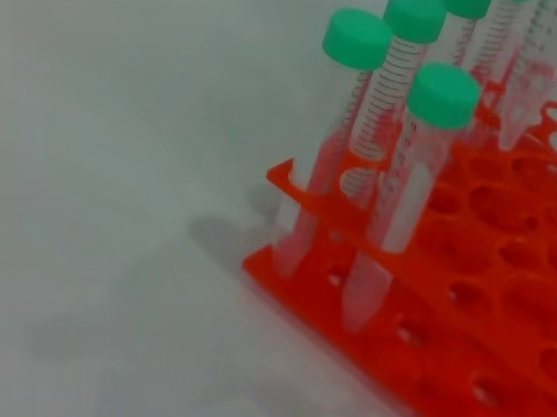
- camera range to the spot at (x=300, y=195): 0.299 m
- depth to the spot at (x=231, y=138): 0.404 m
- the spot at (x=483, y=7) depth (from camera): 0.313 m
- the spot at (x=321, y=200) camera depth: 0.300 m
- sensor-to-spot at (x=291, y=261) distance: 0.323 m
- the spot at (x=44, y=354) observed depth: 0.288 m
